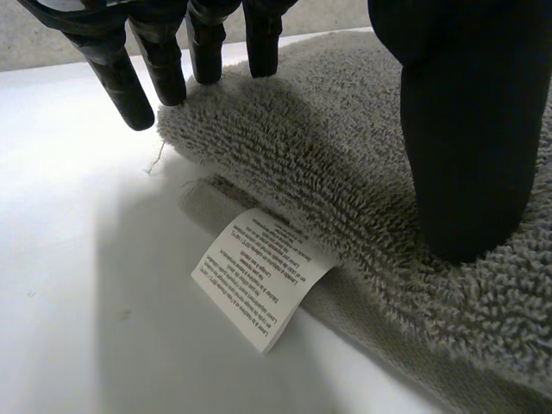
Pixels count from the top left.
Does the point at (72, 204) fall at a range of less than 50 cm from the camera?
Yes
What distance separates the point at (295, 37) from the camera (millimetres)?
Around 689 mm
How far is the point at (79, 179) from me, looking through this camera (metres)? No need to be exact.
Around 0.29 m
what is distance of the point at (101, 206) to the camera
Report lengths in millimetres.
Around 265 mm
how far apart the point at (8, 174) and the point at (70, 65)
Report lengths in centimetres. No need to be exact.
Around 33 cm
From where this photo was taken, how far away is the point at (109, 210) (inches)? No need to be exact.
Around 10 in
